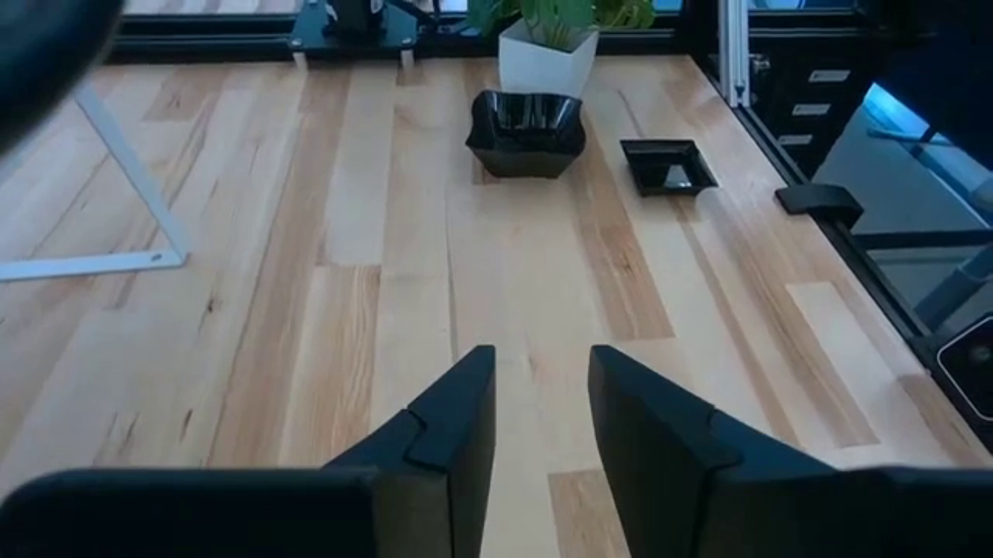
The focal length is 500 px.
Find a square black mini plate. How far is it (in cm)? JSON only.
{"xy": [671, 171], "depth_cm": 39.9}
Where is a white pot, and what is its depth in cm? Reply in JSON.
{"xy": [539, 68], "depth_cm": 42.0}
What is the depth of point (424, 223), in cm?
36.0
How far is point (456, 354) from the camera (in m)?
0.289
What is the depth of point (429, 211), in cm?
36.9
